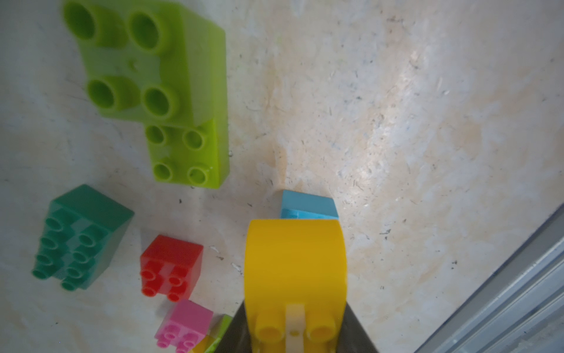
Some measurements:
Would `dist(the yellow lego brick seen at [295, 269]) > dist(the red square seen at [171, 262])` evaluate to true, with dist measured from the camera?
no

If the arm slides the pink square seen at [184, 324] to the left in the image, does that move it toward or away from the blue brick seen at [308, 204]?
away from

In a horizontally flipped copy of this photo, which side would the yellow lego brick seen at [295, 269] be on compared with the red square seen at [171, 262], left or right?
left

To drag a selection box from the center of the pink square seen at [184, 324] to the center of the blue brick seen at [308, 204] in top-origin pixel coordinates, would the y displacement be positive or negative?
negative

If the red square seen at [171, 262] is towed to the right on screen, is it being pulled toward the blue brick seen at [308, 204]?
yes

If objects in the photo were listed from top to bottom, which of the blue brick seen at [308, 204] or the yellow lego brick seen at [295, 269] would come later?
the yellow lego brick

